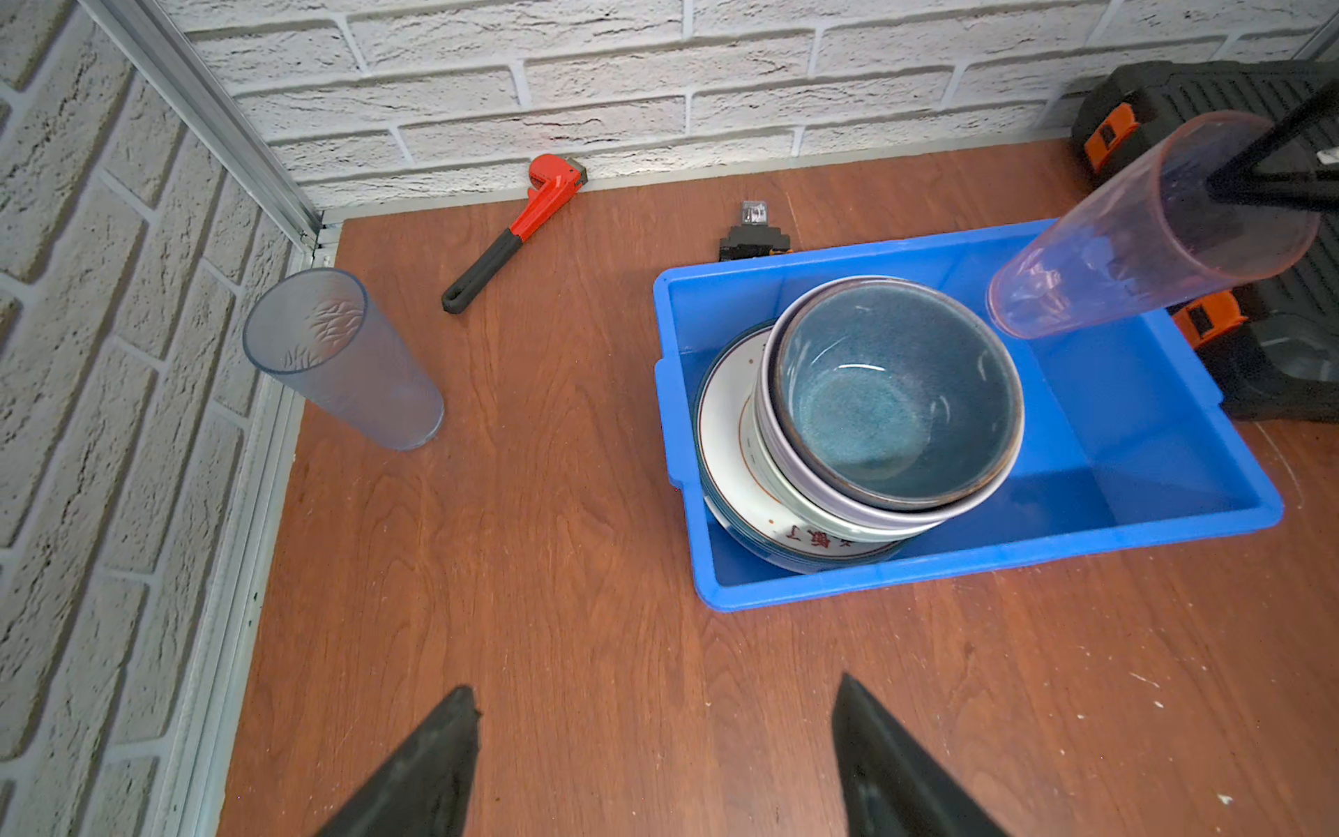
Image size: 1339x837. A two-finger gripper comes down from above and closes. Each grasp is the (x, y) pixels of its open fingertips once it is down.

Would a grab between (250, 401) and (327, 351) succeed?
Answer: Yes

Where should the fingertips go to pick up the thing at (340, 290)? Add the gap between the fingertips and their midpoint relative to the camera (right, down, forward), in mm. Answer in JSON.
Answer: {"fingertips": [[296, 403], [390, 306]], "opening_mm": 90, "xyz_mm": [-227, -57, 342]}

